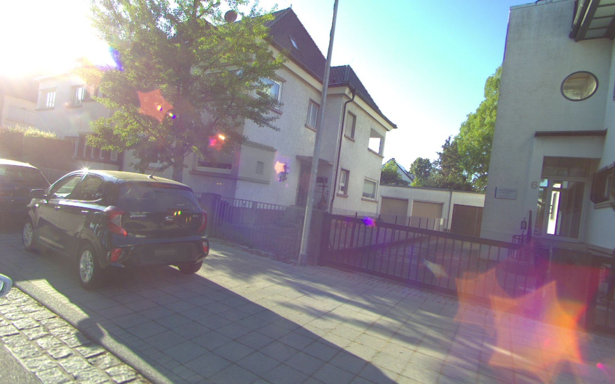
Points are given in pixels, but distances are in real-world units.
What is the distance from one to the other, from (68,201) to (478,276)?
8837mm

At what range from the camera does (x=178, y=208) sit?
4.55 m

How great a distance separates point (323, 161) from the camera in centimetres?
1566

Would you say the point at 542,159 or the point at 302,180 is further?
the point at 302,180

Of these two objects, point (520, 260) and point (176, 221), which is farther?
point (520, 260)

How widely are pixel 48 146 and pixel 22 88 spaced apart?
78.8 ft

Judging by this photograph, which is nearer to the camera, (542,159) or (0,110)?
(542,159)

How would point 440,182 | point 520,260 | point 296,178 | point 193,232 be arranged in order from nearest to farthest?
point 193,232 < point 520,260 < point 296,178 < point 440,182

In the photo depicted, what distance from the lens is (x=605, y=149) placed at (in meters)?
9.65

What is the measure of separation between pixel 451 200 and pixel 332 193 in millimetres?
11317

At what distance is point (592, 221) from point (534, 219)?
60.9 inches

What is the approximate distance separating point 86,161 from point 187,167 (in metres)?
9.02

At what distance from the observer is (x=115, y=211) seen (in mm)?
3878

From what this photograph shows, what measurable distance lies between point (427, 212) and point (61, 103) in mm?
26517

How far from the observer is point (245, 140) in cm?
1030

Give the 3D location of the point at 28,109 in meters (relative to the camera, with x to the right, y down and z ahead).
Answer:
(-28.52, -8.88, 32.08)

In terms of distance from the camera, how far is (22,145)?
16.2 meters

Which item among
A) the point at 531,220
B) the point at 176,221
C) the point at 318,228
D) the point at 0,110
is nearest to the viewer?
the point at 176,221

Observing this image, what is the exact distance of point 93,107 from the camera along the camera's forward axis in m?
16.9

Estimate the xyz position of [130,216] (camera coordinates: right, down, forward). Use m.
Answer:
(-2.21, 0.19, 3.93)

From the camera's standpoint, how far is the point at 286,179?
14966 mm

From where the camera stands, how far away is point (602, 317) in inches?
217

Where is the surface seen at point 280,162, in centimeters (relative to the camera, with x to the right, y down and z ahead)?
(-132, -168, 1457)
